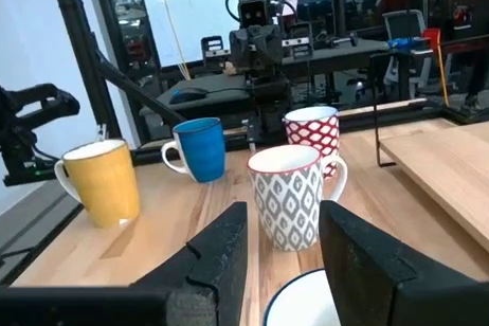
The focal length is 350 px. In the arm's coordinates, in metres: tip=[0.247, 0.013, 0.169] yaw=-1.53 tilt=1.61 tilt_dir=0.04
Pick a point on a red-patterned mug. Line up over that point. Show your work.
Red-patterned mug: at (311, 123)
Going straight down, the gripper lands: below the picture
Error right in the picture ≈ 0.062 m
Error up in the picture ≈ 0.403 m
Picture right, in the arm's axes = (cos(yaw), sin(yaw)) = (cos(-1.53), sin(-1.53)) = (0.041, -0.999)
Picture up, in the arm's axes = (-sin(yaw), cos(yaw)) = (0.999, 0.041)
Move = error right · picture right + error up · picture up = 0.062 · (0.041, -0.999) + 0.403 · (0.999, 0.041) = (0.405, -0.045) m
New position = tip + move = (0.247, 0.013) + (0.405, -0.045) = (0.652, -0.032) m
Length of the move = √(0.405² + (-0.045)²) = 0.407 m
Lined up before moving (within 0.02 m)? 0.407 ≥ 0.02, so no
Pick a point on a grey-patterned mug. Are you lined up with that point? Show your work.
Grey-patterned mug: at (294, 199)
Going straight down, the gripper lands: below the picture
Error right in the picture ≈ 0.014 m
Error up in the picture ≈ 0.233 m
Picture right, in the arm's axes = (cos(yaw), sin(yaw)) = (cos(-1.53), sin(-1.53)) = (0.041, -0.999)
Picture up, in the arm's axes = (-sin(yaw), cos(yaw)) = (0.999, 0.041)
Move = error right · picture right + error up · picture up = 0.014 · (0.041, -0.999) + 0.233 · (0.999, 0.041) = (0.233, -0.004) m
New position = tip + move = (0.247, 0.013) + (0.233, -0.004) = (0.480, 0.009) m
Length of the move = √(0.233² + (-0.004)²) = 0.233 m
Lined up (within 0.02 m)? 0.233 ≥ 0.02, so no
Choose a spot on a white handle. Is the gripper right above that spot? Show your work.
White handle: at (332, 159)
Going straight down, the gripper lands: below the picture
Error right in the picture ≈ 0.064 m
Error up in the picture ≈ 0.268 m
Picture right, in the arm's axes = (cos(yaw), sin(yaw)) = (cos(-1.53), sin(-1.53)) = (0.041, -0.999)
Picture up, in the arm's axes = (-sin(yaw), cos(yaw)) = (0.999, 0.041)
Move = error right · picture right + error up · picture up = 0.064 · (0.041, -0.999) + 0.268 · (0.999, 0.041) = (0.270, -0.053) m
New position = tip + move = (0.247, 0.013) + (0.270, -0.053) = (0.517, -0.040) m
Length of the move = √(0.270² + (-0.053)²) = 0.275 m
Lined up (within 0.02 m)? 0.275 ≥ 0.02, so no
